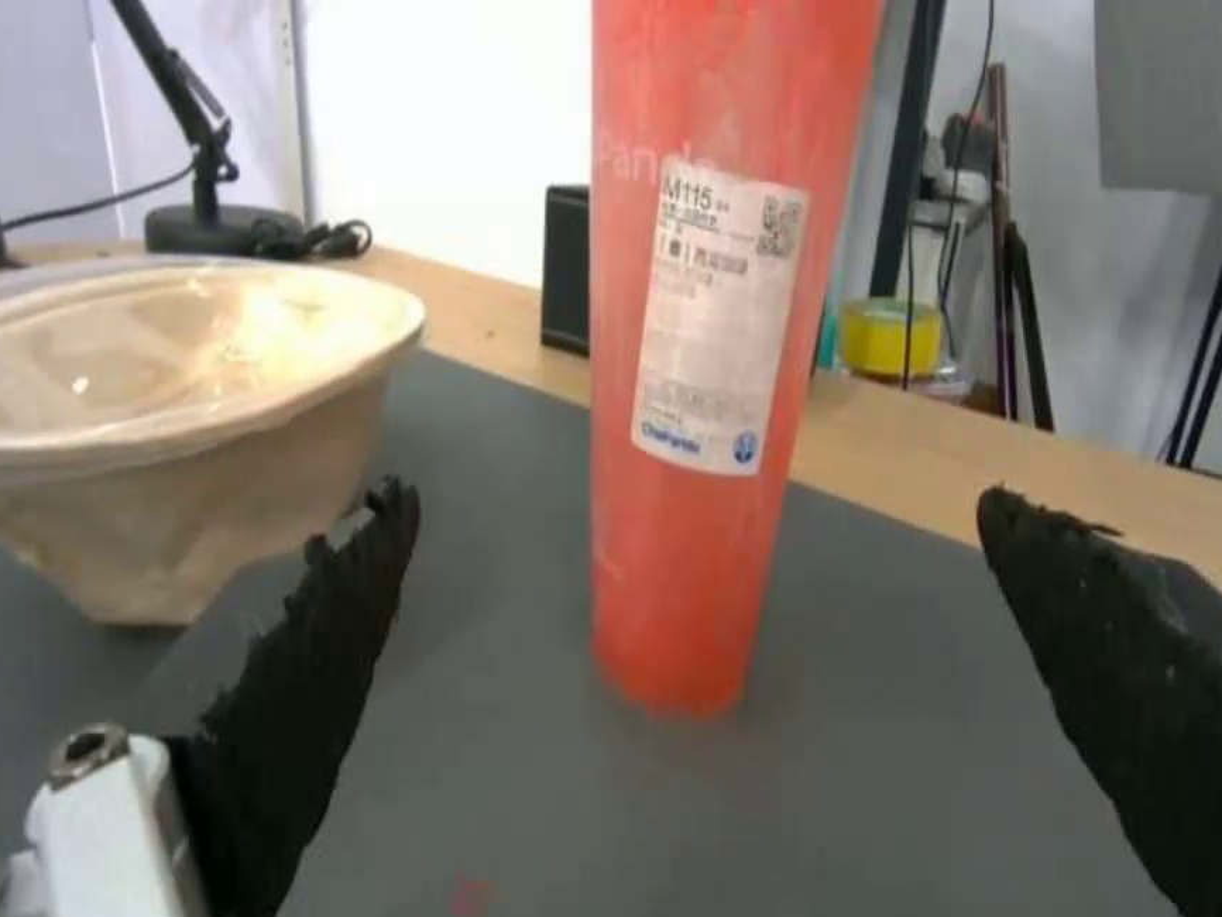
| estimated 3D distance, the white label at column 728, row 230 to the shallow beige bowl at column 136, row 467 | 0.164 m |
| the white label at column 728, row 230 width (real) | 0.037 m |
